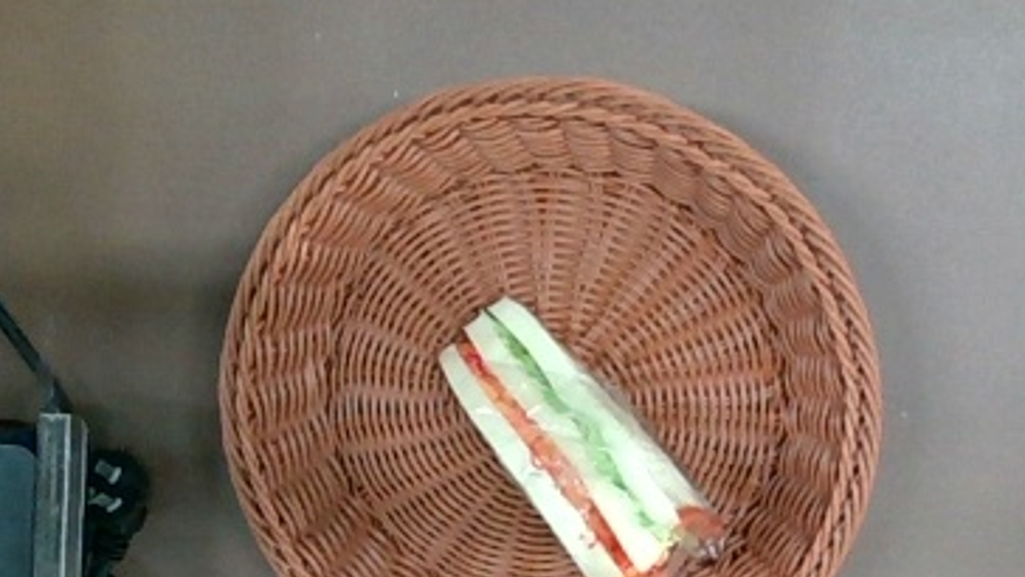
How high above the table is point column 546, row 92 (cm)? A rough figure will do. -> 6 centimeters
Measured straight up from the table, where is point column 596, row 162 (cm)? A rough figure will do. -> 2 centimeters
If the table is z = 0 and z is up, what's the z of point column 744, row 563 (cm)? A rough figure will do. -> 3 centimeters
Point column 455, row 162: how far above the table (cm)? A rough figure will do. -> 3 centimeters
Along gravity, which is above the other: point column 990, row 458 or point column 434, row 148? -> point column 434, row 148
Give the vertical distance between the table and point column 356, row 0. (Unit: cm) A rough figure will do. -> 0 centimeters
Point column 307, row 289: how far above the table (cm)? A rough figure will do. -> 4 centimeters
